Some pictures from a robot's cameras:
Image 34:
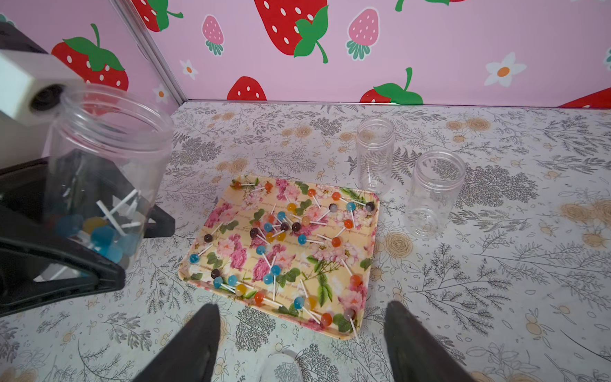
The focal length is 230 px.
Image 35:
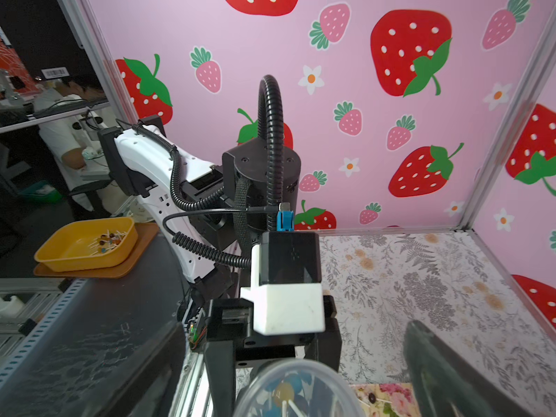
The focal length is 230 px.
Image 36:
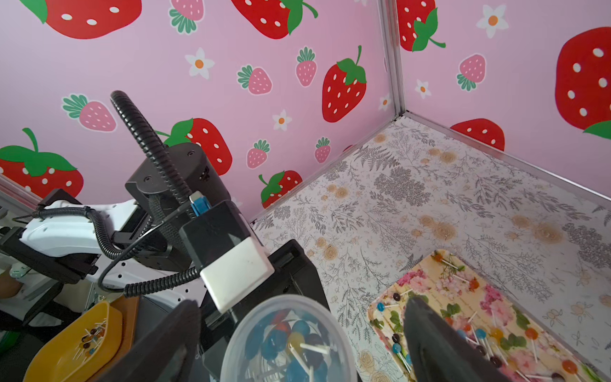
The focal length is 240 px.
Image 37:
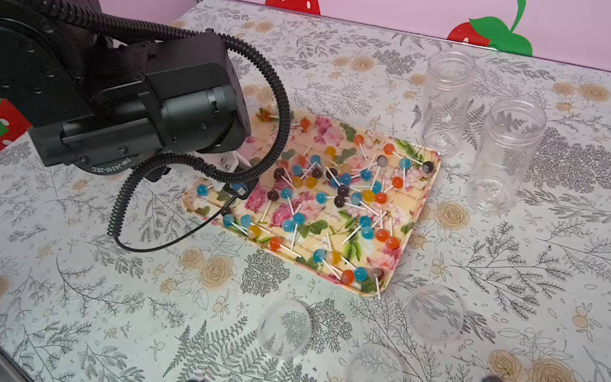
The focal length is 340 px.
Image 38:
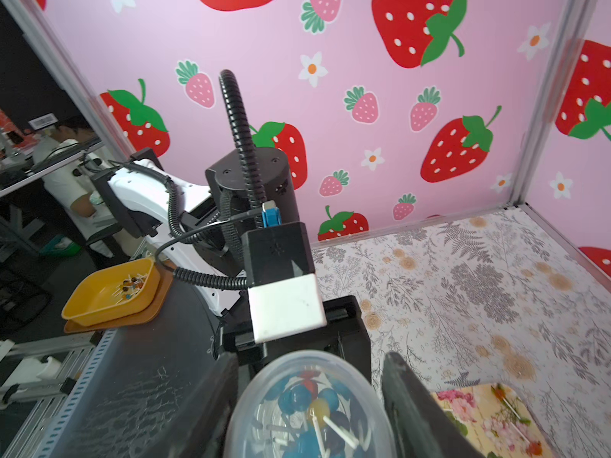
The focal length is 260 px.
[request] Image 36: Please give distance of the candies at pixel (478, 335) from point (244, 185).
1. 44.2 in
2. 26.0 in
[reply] 2
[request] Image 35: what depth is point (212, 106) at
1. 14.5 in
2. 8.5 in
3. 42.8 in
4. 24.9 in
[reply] 4
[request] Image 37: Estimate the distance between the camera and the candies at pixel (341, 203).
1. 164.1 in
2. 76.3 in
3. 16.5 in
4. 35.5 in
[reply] 3
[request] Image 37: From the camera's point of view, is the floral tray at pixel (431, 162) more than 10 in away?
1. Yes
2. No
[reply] 1
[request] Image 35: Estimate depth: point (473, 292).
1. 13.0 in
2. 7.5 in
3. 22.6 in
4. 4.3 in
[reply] 3
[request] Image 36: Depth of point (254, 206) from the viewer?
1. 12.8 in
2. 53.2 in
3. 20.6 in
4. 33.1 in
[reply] 4
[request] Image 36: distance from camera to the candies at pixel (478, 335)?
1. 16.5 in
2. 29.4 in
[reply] 1
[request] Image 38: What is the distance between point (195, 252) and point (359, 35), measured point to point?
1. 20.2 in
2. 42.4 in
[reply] 1
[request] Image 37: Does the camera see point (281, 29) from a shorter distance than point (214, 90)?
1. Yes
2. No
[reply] 2
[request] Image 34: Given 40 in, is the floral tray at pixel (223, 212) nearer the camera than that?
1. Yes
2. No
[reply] 1
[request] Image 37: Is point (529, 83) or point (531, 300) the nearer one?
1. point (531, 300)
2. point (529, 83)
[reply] 1
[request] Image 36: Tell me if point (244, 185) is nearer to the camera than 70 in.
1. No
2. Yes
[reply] 2
